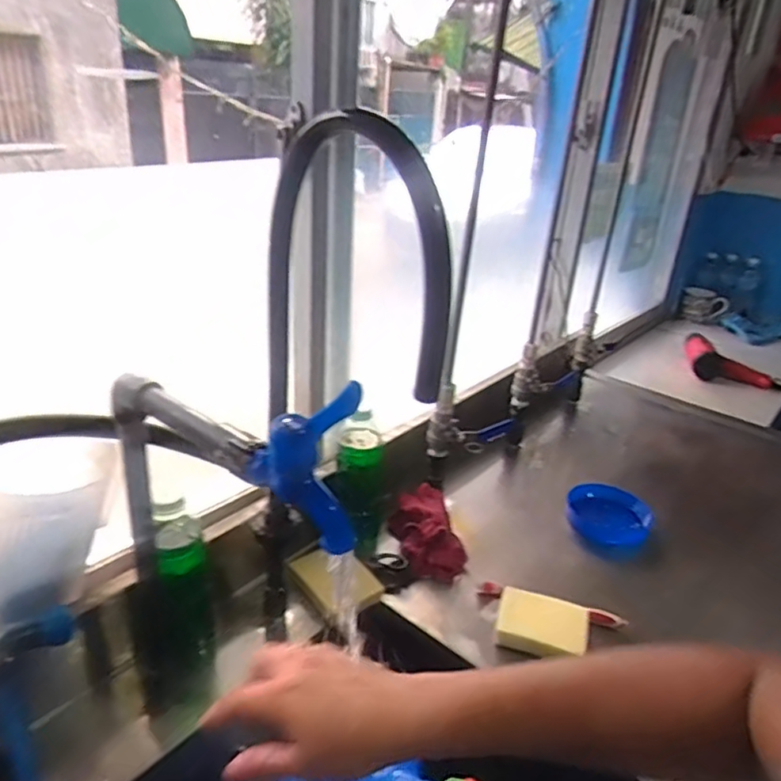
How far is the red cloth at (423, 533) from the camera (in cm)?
87.5
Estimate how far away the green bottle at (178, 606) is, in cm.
64.2
